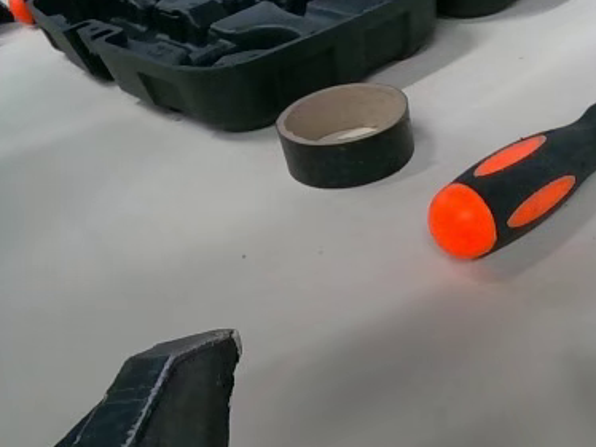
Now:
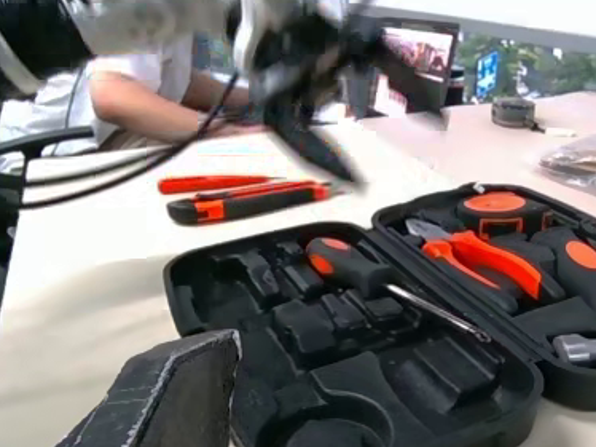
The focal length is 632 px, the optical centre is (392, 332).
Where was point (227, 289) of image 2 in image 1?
[104, 20]
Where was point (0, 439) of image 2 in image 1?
out of view
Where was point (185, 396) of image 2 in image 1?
on the gripper
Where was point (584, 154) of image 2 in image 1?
out of view
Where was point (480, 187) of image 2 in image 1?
out of view
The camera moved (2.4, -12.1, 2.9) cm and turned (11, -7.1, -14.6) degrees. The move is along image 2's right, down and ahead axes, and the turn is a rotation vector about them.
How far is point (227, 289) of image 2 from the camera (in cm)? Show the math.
Match in image 1: (104, 20)
Lens distortion: small
With the camera's turn undone = (104, 20) rotated by (-11, 7.1, 14.6) degrees = (273, 122)
Disparity in y = 122 - 289 = -167 px
Pixels from centre = 122 - 332 = -210 px
Depth = (focal length · move down - pixels from centre · move ahead) / disparity = (632 · (-12.1) - (-210) · 2.9) / (-167) = (-7647.2 - (-609)) / (-167) = -7038.2 / (-167) = 42.1 cm
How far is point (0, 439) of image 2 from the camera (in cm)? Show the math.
Match in image 1: out of view, so can't triangulate
Depth by eye ≈ 31.2 cm
